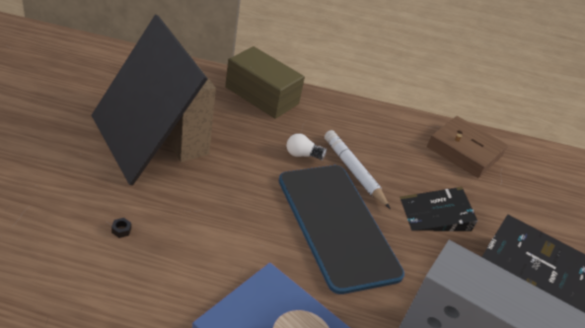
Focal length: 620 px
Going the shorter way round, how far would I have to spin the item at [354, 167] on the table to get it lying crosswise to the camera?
61°

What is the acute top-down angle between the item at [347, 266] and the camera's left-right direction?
70°

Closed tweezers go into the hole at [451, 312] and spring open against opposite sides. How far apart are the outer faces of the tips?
1.2 centimetres

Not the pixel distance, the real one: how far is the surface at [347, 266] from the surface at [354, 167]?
13.1 centimetres

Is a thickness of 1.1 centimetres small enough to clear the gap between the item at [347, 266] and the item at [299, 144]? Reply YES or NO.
NO

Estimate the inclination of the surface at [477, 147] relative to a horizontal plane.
2°

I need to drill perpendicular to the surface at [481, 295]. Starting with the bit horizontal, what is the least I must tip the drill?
90°

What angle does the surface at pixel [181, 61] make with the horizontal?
56°

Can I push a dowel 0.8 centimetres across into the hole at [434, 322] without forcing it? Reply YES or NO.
YES

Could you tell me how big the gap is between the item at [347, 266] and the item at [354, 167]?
0.7 centimetres

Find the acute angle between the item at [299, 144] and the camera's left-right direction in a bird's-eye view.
20°

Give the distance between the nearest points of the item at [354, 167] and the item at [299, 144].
1.6 centimetres

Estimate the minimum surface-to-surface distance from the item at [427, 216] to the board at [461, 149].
4.6 centimetres

